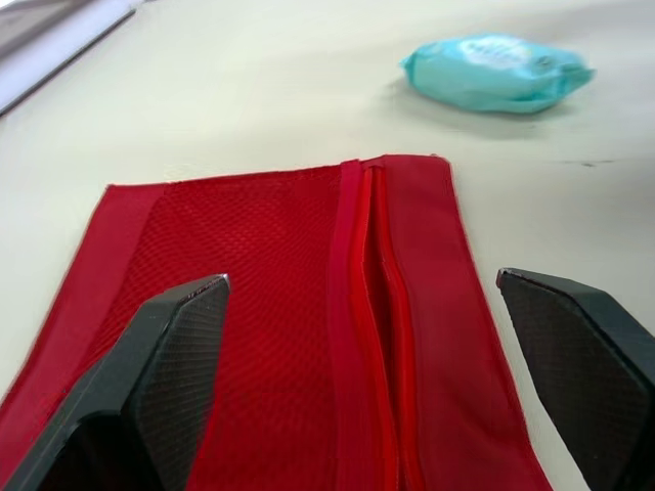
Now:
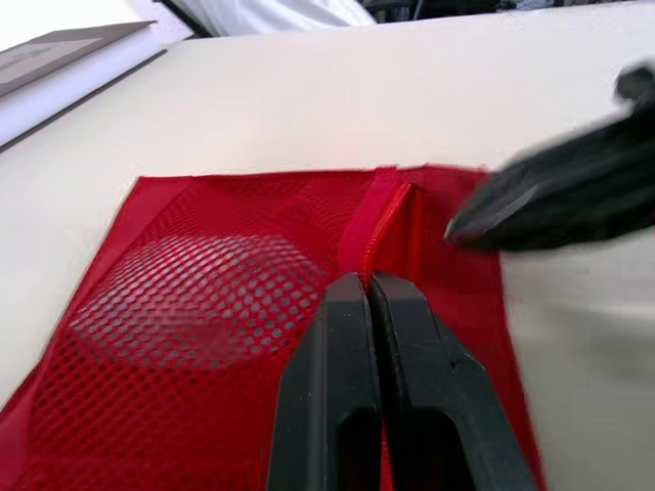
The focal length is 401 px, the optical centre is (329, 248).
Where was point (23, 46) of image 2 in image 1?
out of view
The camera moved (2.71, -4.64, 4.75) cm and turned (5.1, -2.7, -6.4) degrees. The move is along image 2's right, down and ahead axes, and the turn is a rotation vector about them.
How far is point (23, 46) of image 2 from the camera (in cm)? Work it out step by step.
Same point in image 1: out of view, so can't triangulate
Depth ≈ 46.0 cm
